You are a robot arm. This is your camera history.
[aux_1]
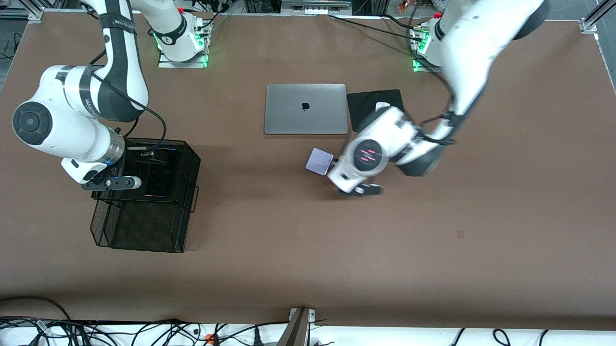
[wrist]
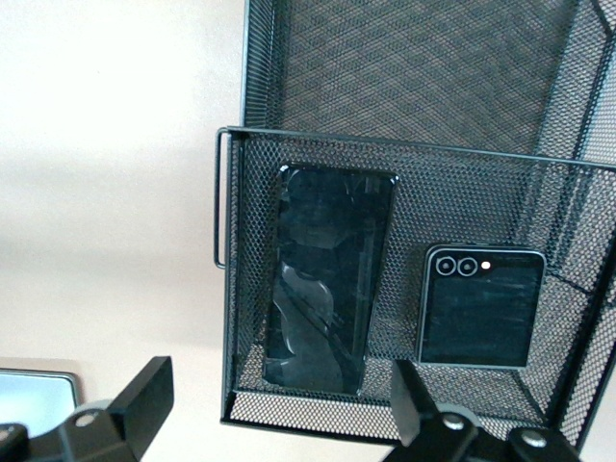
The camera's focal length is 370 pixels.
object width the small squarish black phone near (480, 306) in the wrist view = 7.2 cm
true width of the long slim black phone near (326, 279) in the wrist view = 6.7 cm
